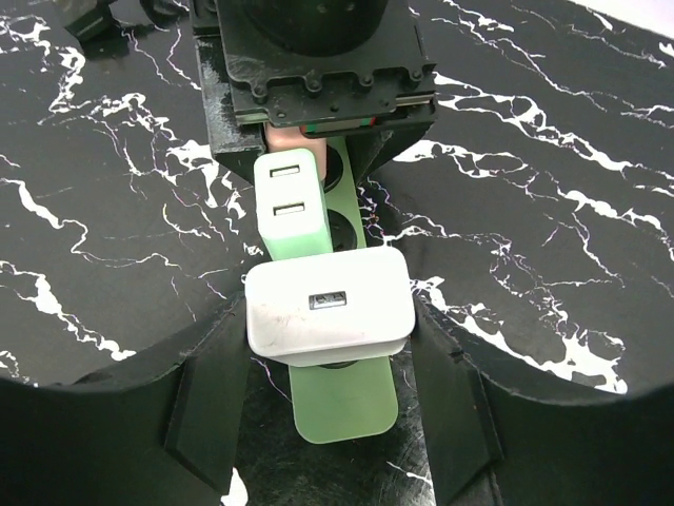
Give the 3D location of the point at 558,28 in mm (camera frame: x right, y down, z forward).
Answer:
(159, -164, 293)

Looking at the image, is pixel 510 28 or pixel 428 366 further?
pixel 510 28

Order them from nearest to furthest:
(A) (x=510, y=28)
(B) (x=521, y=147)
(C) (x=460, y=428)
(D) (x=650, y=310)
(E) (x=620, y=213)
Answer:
1. (C) (x=460, y=428)
2. (D) (x=650, y=310)
3. (E) (x=620, y=213)
4. (B) (x=521, y=147)
5. (A) (x=510, y=28)

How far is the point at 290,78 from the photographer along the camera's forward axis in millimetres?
150

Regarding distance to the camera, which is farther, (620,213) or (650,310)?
(620,213)

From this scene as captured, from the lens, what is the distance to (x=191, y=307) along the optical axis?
23.1 cm

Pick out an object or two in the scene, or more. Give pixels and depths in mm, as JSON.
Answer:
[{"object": "pale-green power strip", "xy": [348, 417], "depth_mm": 176}, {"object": "white USB charger", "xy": [326, 300], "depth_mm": 131}]

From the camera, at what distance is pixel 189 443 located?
7.9 cm

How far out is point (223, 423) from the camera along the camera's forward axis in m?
0.103

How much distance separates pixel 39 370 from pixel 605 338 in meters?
0.303

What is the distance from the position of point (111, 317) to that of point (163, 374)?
7.18 inches

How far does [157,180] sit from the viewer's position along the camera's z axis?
26.5cm

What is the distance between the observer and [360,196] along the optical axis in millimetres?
251

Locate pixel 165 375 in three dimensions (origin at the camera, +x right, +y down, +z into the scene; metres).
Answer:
(-0.032, 0.022, 0.076)

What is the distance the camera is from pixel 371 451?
7.76 inches

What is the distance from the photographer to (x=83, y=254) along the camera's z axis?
0.248 meters

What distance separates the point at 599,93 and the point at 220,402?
0.300 m

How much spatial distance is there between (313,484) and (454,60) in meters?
0.279
